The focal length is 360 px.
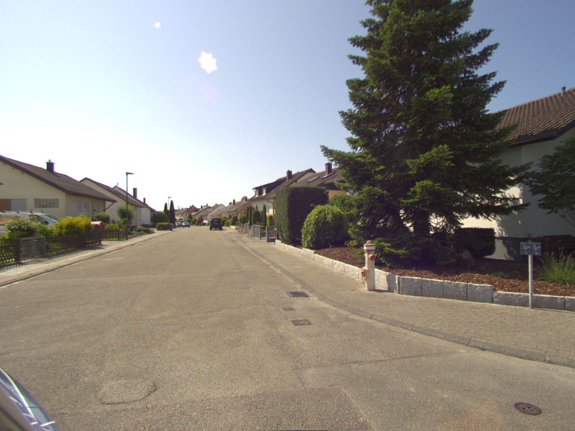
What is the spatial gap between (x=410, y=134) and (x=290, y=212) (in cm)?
821

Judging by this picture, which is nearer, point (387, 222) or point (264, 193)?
point (387, 222)

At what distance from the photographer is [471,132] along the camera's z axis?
9362 mm

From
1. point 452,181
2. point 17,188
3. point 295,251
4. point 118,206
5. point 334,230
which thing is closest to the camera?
point 452,181

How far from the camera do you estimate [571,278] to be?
259 inches

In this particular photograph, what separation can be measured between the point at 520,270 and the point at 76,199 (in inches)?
1359

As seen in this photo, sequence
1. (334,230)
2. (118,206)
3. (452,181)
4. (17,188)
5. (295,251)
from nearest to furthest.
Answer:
(452,181)
(334,230)
(295,251)
(17,188)
(118,206)

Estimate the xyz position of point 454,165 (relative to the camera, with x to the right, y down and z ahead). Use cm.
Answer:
(406, -117, 853)

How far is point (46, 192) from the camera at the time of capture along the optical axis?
29934 millimetres

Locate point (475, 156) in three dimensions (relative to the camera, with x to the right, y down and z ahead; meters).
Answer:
(5.16, -1.58, 9.58)

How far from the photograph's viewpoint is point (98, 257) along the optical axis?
16507mm

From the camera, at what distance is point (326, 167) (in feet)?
122

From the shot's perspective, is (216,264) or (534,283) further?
(216,264)

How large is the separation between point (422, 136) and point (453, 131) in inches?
33.9

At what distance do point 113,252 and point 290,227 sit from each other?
9.48 meters

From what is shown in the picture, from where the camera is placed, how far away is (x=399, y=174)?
10.7 m

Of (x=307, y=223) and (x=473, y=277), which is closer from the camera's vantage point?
(x=473, y=277)

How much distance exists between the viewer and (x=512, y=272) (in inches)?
314

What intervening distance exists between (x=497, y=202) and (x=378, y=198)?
3.92 m

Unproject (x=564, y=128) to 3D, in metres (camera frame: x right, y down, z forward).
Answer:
(8.02, -2.46, 10.03)

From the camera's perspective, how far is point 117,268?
1193 cm

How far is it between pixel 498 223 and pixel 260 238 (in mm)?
17639

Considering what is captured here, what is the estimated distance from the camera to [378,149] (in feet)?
39.7
